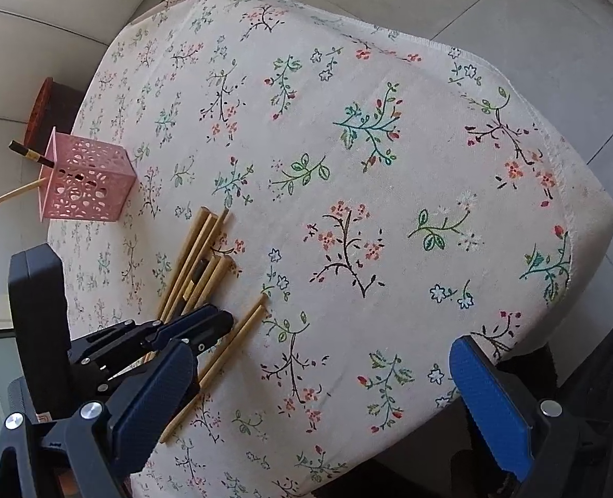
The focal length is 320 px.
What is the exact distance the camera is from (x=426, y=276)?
0.162 metres

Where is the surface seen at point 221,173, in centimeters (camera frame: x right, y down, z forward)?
(-6.7, -6.0, 24.1)

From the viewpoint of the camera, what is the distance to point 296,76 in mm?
207

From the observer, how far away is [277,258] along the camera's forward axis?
0.696 feet

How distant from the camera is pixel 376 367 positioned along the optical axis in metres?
0.176

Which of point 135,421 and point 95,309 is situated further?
point 95,309

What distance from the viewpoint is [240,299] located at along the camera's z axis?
0.229 m

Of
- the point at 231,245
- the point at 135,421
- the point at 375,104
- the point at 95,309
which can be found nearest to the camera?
the point at 135,421

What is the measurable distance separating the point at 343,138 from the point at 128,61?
39.2 centimetres

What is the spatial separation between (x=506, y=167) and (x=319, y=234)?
116 millimetres

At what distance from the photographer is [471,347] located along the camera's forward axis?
0.095 meters

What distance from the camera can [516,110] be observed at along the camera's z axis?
0.148 m

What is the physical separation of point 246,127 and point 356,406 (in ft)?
0.691

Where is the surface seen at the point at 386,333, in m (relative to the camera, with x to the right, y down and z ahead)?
(0.045, 0.048, 0.173)

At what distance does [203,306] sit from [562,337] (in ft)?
1.469

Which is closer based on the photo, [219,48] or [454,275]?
[454,275]

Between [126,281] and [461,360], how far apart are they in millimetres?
340

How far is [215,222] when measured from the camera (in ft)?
0.778

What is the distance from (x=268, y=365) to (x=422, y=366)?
10.7cm

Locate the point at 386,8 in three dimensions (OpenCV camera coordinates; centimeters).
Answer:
(13.4, -42.5, 43.6)

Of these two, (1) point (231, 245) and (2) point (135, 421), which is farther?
(1) point (231, 245)

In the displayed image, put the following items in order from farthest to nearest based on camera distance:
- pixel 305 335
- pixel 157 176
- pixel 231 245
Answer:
pixel 157 176 > pixel 231 245 > pixel 305 335

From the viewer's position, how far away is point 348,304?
0.185 m
